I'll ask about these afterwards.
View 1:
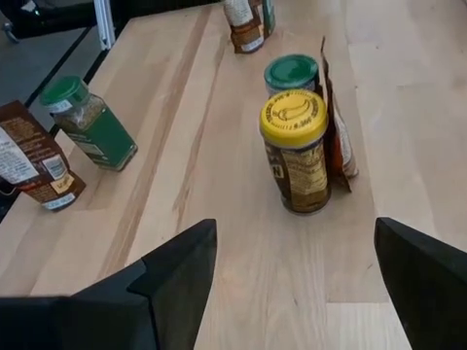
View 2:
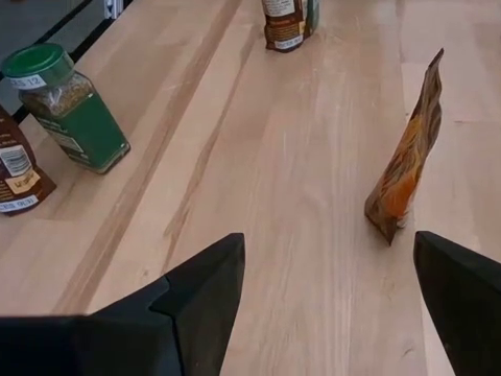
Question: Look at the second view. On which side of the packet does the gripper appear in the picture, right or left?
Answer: left

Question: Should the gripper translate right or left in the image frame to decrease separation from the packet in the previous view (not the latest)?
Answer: left

